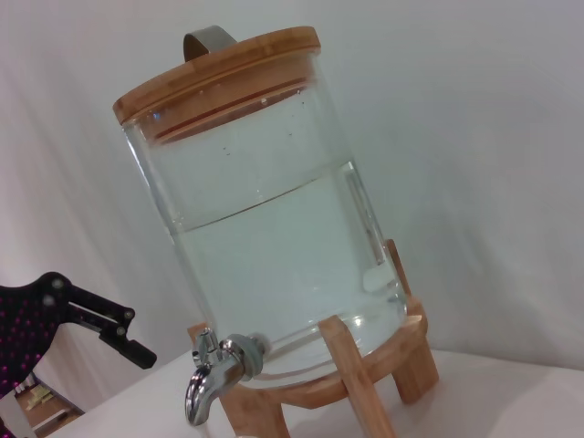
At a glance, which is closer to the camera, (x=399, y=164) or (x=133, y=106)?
(x=133, y=106)

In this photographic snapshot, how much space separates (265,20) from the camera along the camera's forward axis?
0.602 metres

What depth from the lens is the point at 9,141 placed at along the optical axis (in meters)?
1.449

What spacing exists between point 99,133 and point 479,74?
0.779m

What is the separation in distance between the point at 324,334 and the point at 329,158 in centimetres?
12.1

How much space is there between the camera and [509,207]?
0.468 meters

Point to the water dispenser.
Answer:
[265, 229]

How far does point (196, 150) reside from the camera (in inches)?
14.57

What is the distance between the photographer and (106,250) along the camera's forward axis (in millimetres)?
1210

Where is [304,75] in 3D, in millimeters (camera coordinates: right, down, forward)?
(4, -101, 380)

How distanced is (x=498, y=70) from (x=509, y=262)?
0.545 feet

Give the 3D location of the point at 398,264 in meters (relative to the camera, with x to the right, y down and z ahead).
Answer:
(0.088, 0.037, 0.486)

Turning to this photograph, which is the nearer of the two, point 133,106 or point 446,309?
point 133,106

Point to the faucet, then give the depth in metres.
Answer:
[208, 383], 0.379 metres

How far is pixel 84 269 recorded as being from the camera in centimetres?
136.4

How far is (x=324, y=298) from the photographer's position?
384mm

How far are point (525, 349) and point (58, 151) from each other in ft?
3.434

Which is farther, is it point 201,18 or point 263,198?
point 201,18

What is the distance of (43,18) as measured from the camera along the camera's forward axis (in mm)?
1024
